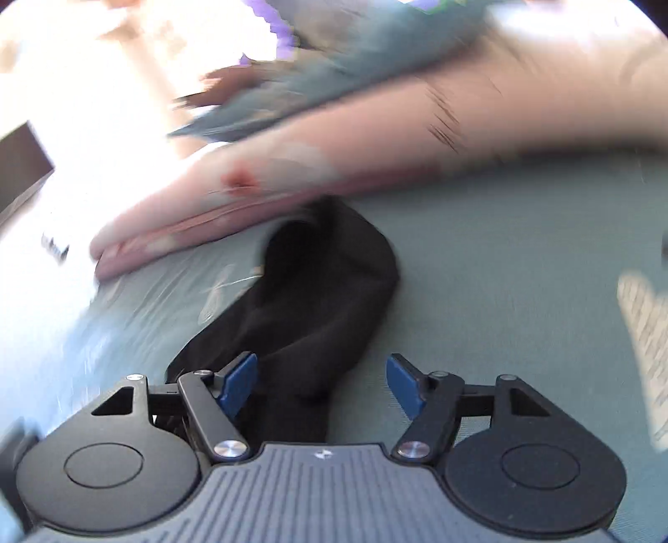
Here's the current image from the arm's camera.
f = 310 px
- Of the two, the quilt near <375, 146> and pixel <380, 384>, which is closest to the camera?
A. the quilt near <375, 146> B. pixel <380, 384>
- B
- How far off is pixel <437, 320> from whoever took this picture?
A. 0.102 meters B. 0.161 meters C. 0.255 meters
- C
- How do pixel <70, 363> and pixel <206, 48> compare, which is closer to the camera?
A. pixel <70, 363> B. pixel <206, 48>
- A
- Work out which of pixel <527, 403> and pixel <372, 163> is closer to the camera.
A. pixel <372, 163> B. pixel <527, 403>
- B
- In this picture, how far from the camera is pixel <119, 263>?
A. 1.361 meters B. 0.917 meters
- B
